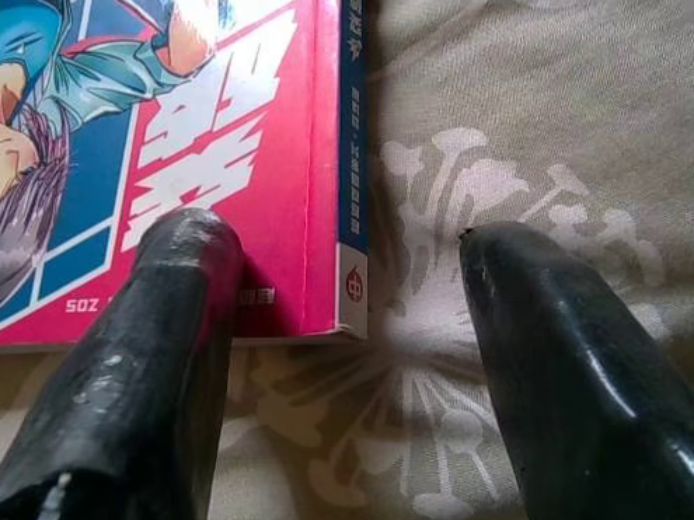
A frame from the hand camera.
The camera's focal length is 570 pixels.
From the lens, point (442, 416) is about 11 cm away.
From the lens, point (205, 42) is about 12 cm away.
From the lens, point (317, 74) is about 11 cm away.
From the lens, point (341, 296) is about 10 cm away.
